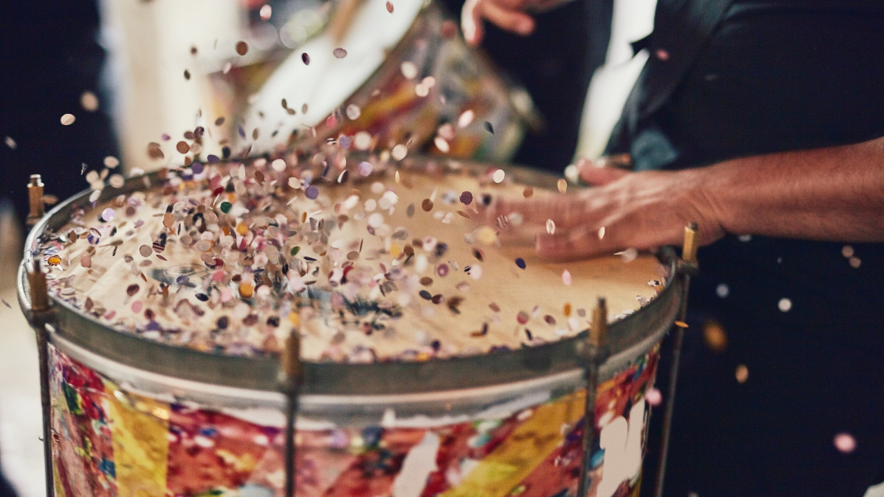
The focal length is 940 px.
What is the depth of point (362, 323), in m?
0.69
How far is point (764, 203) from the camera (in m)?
0.85
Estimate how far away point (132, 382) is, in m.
0.64
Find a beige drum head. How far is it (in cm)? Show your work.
Position in the image: (331, 267)
Endpoints: (43, 254), (662, 280)
Apparent span = sqrt((662 - 43)^2 + (280 - 254)^2) = 620 px
True span ≈ 50.3 cm
Distance = focal length * true span / apparent span = 940 * 50.3 / 620 = 76.3 cm
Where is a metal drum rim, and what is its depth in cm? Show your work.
Position in the image: (362, 373)
Endpoints: (23, 310), (649, 346)
Apparent span = sqrt((649 - 23)^2 + (346 - 310)^2) = 627 px
True span ≈ 42.1 cm
Distance = focal length * true span / apparent span = 940 * 42.1 / 627 = 63.1 cm
